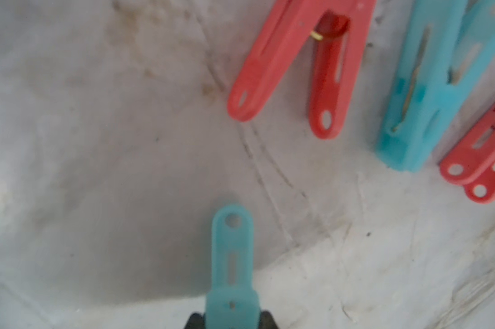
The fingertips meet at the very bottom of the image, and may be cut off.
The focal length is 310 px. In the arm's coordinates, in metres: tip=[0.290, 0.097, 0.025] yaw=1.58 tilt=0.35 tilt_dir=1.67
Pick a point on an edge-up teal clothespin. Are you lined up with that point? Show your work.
Edge-up teal clothespin: pixel (452, 43)
Going straight down, the gripper lands at: (220, 290)
Offset right in the picture ≈ 0.062 m
Offset up in the picture ≈ 0.077 m
Picture right, in the arm's axes = (cos(yaw), sin(yaw)) = (cos(1.58), sin(1.58)) = (-0.009, 1.000)
Picture up, in the arm's axes = (-sin(yaw), cos(yaw)) = (-1.000, -0.009)
Move = offset right * picture right + offset up * picture up = 0.062 * (-0.009, 1.000) + 0.077 * (-1.000, -0.009) = (-0.078, 0.061) m
New position = tip + move = (0.290, 0.097) + (-0.078, 0.061) = (0.212, 0.158) m
Distance to move = sqrt((-0.078)^2 + 0.061^2) = 0.099 m
Lined up (within 0.02 m)? 0.099 >= 0.02, so no
